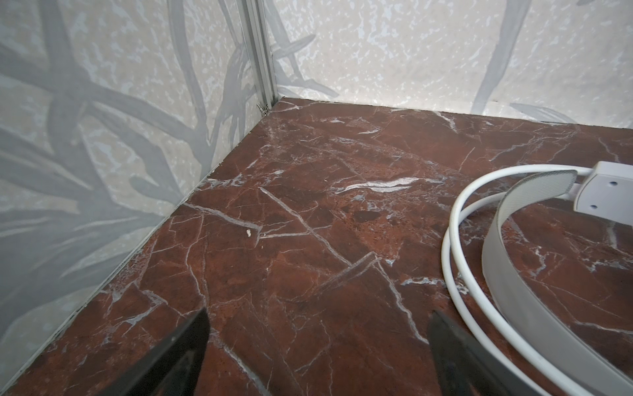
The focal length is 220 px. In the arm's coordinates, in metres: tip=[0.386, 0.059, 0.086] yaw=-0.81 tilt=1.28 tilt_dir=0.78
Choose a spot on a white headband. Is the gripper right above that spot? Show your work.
White headband: pixel (493, 240)
Spot straight below the gripper: (322, 370)
Error right in the image ≈ 0.130 m
Error up in the image ≈ 0.063 m
Image right, in the arm's axes = (cos(yaw), sin(yaw)) = (cos(-0.81), sin(-0.81)) = (0.689, -0.724)
Image up, in the arm's axes = (-sin(yaw), cos(yaw)) = (0.724, 0.689)
Move = error right × image right + error up × image up = 0.130 × (0.689, -0.724) + 0.063 × (0.724, 0.689) = (0.135, -0.051) m
Target = tip + move = (0.386, 0.059) + (0.135, -0.051) = (0.521, 0.008) m
Length of the move = √(0.135² + (-0.051)²) = 0.144 m
Lined up (within 0.02 m)? 0.144 ≥ 0.02, so no
